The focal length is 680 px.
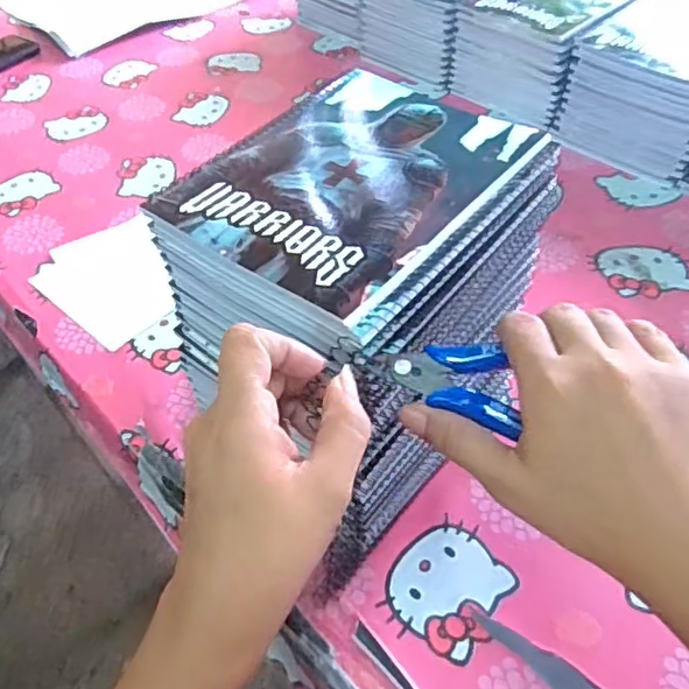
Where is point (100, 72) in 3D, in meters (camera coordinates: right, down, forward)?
(-0.356, -0.398, 0.958)

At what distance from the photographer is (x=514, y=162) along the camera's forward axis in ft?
1.281

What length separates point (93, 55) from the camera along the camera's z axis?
0.994 meters

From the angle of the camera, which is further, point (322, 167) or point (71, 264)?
point (71, 264)

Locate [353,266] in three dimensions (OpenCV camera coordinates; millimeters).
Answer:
(4, -39, 334)

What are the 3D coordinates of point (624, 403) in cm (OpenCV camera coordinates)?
(10.7, 2.2, 26.8)

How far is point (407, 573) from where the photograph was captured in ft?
1.544

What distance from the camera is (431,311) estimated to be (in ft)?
1.185

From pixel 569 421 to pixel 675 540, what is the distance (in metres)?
0.054

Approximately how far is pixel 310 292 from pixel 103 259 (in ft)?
1.463

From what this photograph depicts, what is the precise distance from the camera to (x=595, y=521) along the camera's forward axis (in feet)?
0.873

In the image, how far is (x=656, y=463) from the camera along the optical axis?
0.262 meters

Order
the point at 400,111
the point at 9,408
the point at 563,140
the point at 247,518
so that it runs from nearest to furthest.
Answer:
1. the point at 247,518
2. the point at 400,111
3. the point at 563,140
4. the point at 9,408

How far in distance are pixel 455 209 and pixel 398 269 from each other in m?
0.057

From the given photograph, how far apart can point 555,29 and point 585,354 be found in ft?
2.025

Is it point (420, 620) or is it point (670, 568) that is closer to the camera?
point (670, 568)

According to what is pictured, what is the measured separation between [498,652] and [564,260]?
14.96 inches

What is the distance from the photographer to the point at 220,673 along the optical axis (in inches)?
10.45

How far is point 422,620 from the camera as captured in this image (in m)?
0.451

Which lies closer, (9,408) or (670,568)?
(670,568)

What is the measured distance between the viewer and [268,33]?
104.2 centimetres

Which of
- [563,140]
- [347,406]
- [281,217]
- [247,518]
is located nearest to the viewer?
[247,518]

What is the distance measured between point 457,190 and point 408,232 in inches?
1.80
